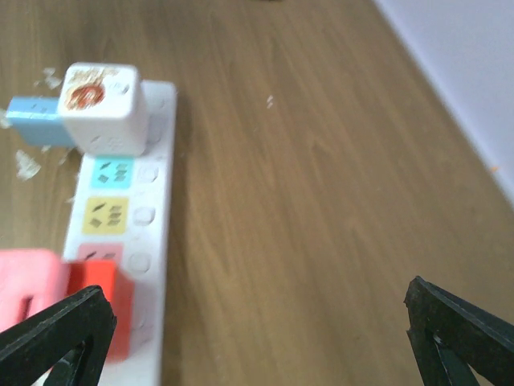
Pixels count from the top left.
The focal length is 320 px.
required jaw opening for the blue plug: 4 centimetres.
nearer the camera, the pink block at pixel <34, 277> or the blue plug: The pink block.
